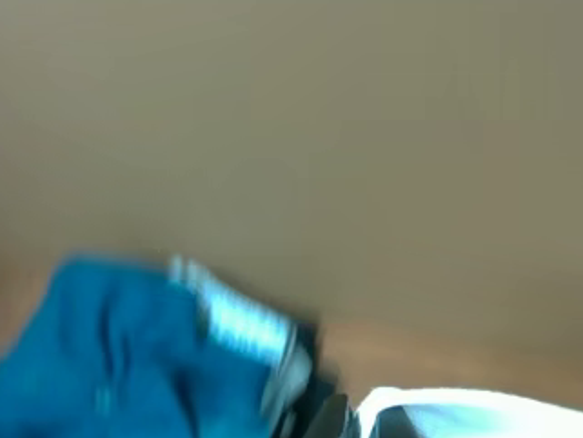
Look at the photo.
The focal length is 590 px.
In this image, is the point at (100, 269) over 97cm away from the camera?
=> No
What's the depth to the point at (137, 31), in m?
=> I'd say 0.477m.
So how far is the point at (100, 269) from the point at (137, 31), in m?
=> Straight line: 0.224m.
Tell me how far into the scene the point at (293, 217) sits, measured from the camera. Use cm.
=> The point at (293, 217) sits about 57.0cm away.
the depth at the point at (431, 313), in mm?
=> That's 614mm.
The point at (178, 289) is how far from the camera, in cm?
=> About 57.1cm.
